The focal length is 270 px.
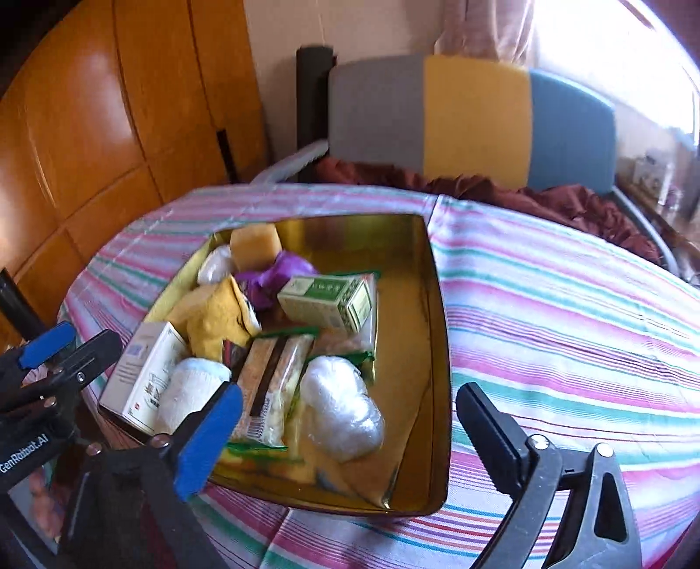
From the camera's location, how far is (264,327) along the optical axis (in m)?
0.24

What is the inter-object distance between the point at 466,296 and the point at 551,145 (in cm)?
83.5

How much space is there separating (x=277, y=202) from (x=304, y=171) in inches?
19.03

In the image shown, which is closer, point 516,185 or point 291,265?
point 291,265

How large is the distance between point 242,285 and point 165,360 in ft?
0.35

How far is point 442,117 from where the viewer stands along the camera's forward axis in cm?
70.1

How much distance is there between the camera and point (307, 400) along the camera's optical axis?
6.24 inches

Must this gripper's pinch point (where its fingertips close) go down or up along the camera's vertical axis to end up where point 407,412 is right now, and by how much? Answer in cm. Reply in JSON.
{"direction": "down", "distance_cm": 4.2}

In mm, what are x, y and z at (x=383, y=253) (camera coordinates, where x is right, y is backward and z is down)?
(42, -315, -62)

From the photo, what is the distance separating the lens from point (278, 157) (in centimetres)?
132.5

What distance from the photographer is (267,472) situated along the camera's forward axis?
0.529 feet

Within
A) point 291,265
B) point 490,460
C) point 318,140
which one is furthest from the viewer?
point 318,140

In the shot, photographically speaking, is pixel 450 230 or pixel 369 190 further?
pixel 369 190

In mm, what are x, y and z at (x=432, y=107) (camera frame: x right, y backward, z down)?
(285, -696, -670)

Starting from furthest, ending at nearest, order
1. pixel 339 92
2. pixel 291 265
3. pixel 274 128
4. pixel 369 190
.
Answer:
pixel 274 128 → pixel 339 92 → pixel 369 190 → pixel 291 265

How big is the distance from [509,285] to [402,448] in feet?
0.69

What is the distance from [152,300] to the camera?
326mm

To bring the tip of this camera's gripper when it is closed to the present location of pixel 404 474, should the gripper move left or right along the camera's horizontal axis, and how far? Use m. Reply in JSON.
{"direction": "right", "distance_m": 0.036}

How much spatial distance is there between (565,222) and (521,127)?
53.0 centimetres

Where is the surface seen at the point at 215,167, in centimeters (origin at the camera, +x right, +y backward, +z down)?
(-60.1, -98.9, -62.4)

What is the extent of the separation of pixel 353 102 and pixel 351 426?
1048mm

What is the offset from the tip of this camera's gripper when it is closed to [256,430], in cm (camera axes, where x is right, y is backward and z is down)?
(-5.9, -2.0, 4.2)

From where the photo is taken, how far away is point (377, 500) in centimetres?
14.1

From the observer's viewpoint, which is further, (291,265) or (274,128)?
(274,128)

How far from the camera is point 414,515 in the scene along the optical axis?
0.317 ft

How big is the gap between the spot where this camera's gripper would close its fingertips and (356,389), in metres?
0.04

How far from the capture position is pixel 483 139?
688 millimetres
